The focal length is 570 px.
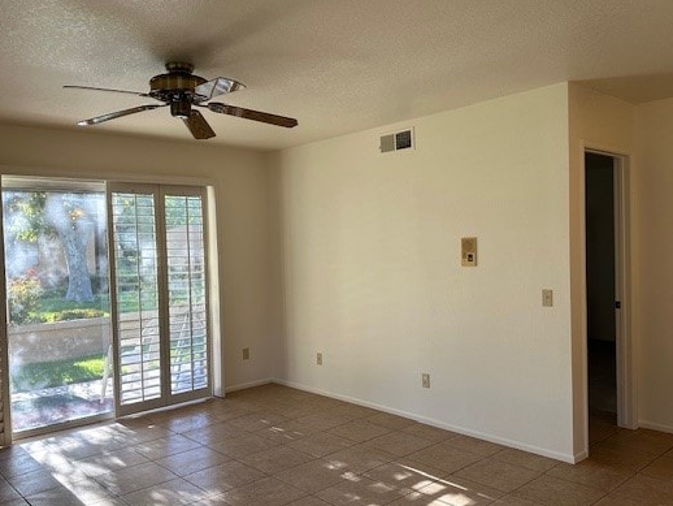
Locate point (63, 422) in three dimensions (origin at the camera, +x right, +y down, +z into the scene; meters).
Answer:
(-2.28, 1.41, 4.73)

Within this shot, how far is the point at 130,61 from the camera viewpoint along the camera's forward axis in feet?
9.87

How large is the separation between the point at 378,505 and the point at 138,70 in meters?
2.76

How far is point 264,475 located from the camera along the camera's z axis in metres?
3.61

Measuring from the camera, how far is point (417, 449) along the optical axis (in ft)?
13.2

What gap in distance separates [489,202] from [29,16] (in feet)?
9.77

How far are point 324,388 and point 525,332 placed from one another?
2.33 meters

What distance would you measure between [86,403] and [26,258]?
1.34 m

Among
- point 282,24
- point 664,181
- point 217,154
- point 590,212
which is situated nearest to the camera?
point 282,24

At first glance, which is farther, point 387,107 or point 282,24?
point 387,107

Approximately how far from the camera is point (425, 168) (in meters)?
4.52

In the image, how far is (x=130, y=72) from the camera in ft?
10.4

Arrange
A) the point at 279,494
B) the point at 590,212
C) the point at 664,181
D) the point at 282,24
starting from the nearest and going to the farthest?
the point at 282,24 < the point at 279,494 < the point at 664,181 < the point at 590,212

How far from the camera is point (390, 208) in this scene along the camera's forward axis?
15.9 ft

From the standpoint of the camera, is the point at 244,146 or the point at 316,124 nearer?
the point at 316,124

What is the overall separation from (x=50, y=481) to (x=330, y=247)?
2962 millimetres

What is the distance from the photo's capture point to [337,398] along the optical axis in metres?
5.39

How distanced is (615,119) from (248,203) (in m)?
3.47

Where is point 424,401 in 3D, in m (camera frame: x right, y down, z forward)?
(0.71, 1.20, 4.60)

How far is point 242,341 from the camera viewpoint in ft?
19.1

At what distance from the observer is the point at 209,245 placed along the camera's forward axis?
5581 mm

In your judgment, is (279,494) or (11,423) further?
(11,423)

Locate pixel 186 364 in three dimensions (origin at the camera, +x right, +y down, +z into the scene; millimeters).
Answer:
(-1416, 1056, 5363)
